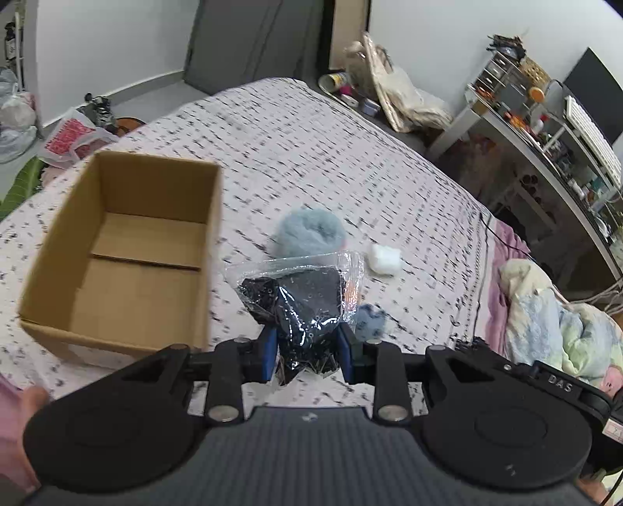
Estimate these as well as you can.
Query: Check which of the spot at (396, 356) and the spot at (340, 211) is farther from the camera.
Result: spot at (340, 211)
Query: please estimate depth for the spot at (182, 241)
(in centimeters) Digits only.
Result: 32.0
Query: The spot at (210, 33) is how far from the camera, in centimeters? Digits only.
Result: 115.1
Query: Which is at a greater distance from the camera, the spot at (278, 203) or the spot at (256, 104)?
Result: spot at (256, 104)
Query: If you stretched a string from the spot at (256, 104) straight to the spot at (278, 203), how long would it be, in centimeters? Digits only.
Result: 29.8
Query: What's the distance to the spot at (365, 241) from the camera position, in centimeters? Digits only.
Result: 42.4
